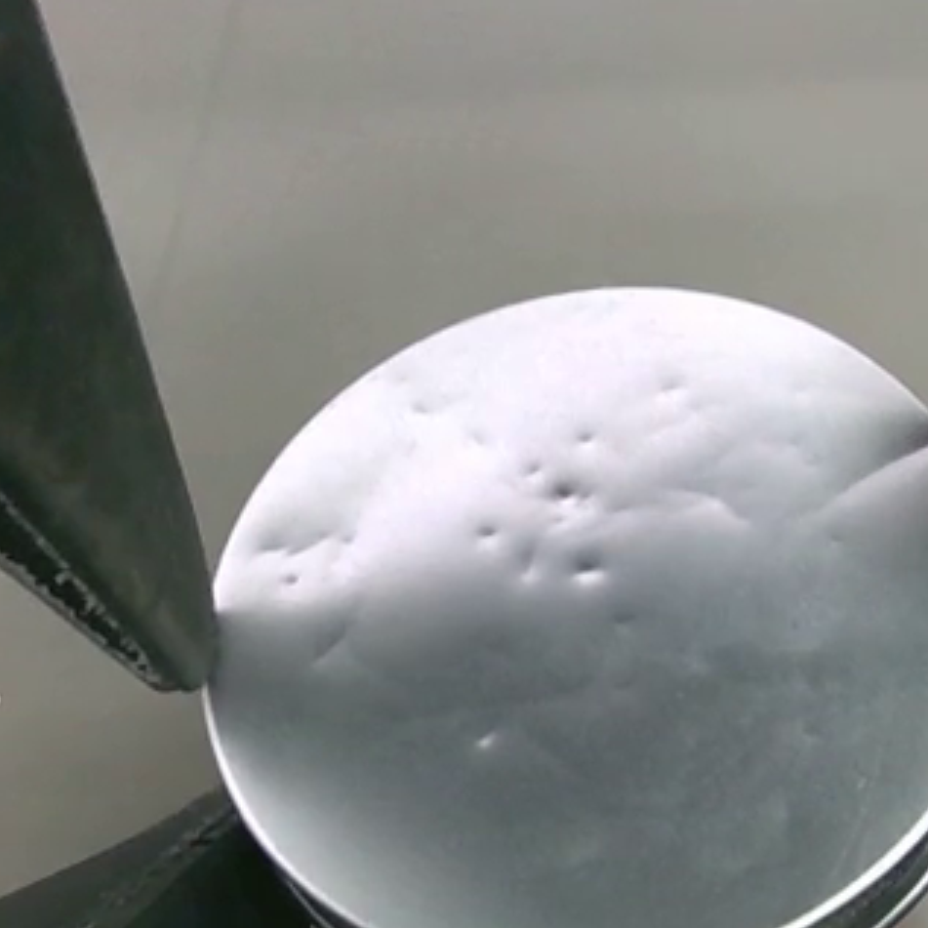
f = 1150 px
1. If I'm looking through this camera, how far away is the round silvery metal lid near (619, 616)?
about 0.111 meters
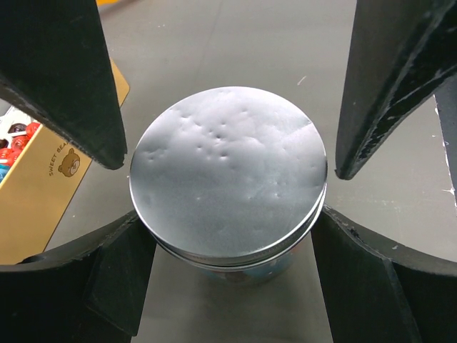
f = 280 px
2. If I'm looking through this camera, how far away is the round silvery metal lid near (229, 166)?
about 0.111 meters
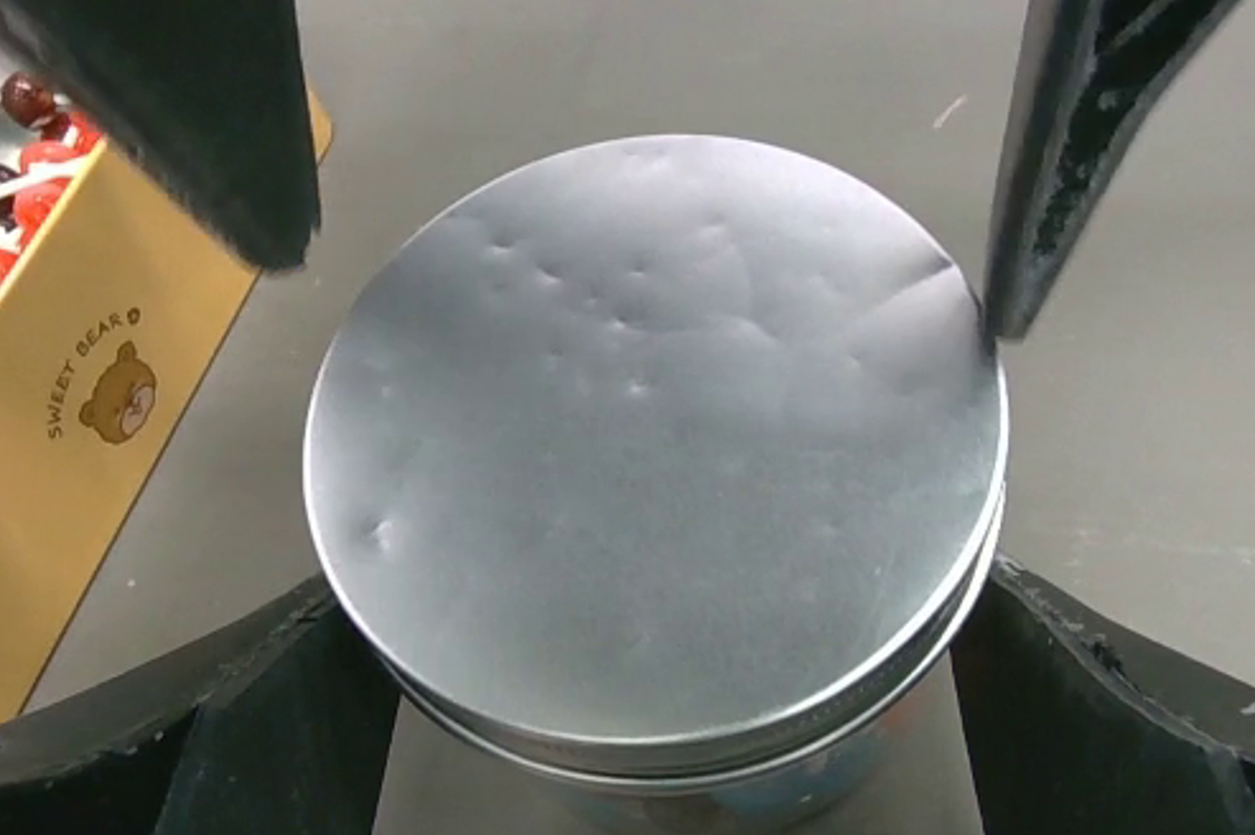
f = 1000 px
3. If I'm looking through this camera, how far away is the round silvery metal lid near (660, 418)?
about 0.111 meters
